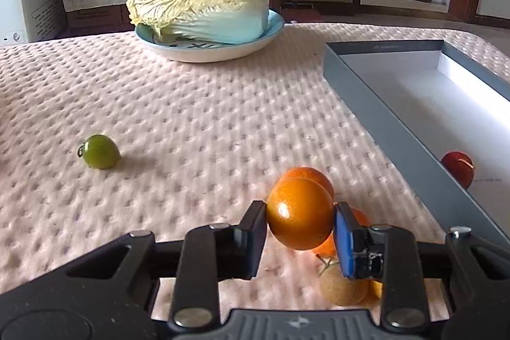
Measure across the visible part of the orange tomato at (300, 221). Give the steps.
Physical size: about 3.1 cm
Edge pixels: (300, 177), (300, 250)
Size in pixels = 250 - 177 = 73 px
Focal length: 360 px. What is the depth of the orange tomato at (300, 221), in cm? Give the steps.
Depth = focal length * physical size / size in pixels = 360 * 3.1 / 73 = 15.3 cm
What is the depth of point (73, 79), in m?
0.37
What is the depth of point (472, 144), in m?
0.32
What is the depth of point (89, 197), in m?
0.23
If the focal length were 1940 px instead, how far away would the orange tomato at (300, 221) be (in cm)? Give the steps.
Depth = focal length * physical size / size in pixels = 1940 * 3.1 / 73 = 82.4 cm
